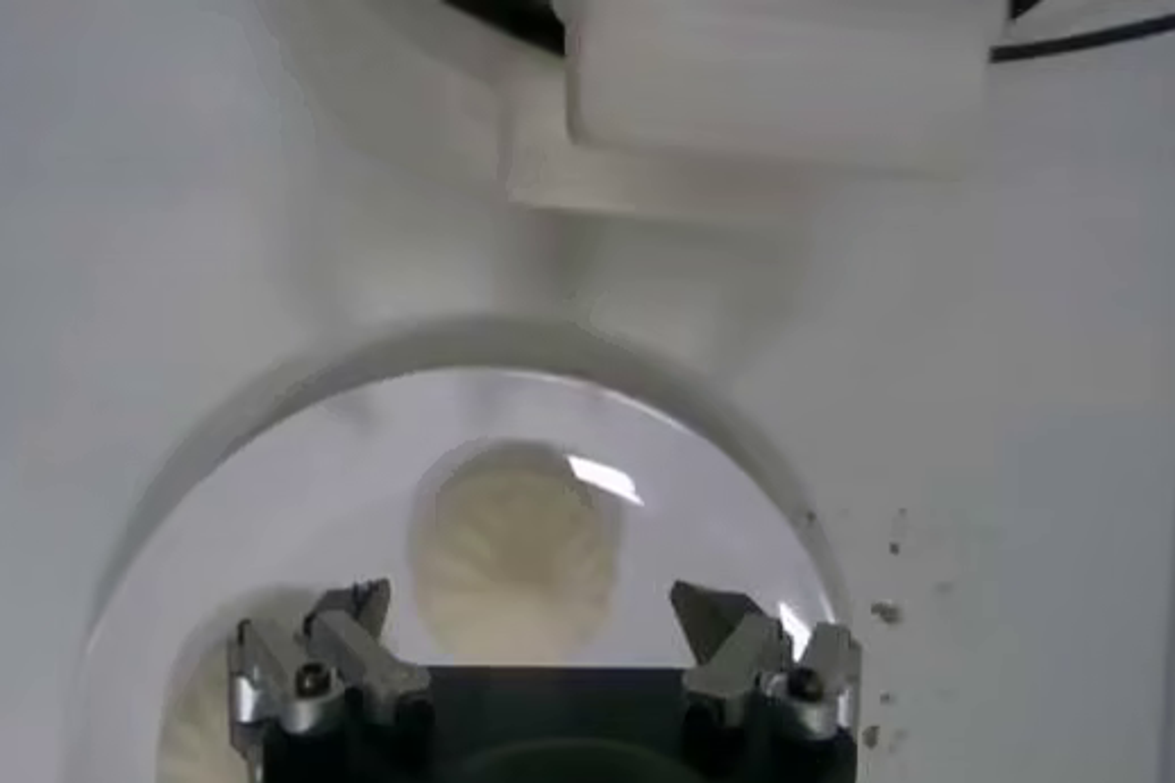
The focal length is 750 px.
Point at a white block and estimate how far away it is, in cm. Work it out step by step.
Pixel: (772, 80)
Edges: (568, 88), (985, 88)
Span in the image = 985 − 568 = 417 px
Actual span ≈ 7.6 cm
Depth = focal length × actual span / span in the image = 750 × 7.6 / 417 = 13.7 cm
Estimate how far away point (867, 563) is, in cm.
33.6
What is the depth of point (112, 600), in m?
0.267
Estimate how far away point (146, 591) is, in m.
0.272
